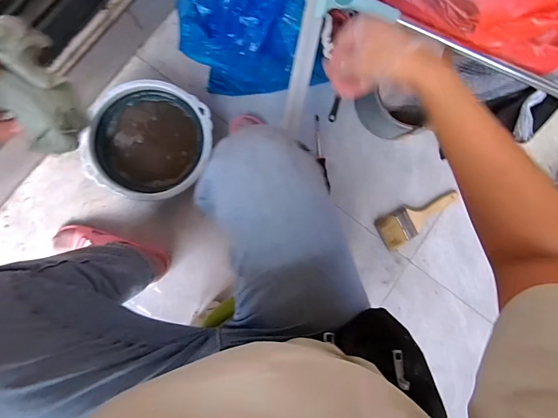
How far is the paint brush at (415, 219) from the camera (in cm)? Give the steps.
Edge pixels: (379, 237), (458, 195)
Actual span across the view ≈ 21.1 cm
Apparent span = √((458 − 379)² + (237 − 195)²) = 89 px
Focal length ≈ 340 px
Distance from the camera = focal length × actual span / apparent span = 340 × 21.1 / 89 = 80.6 cm
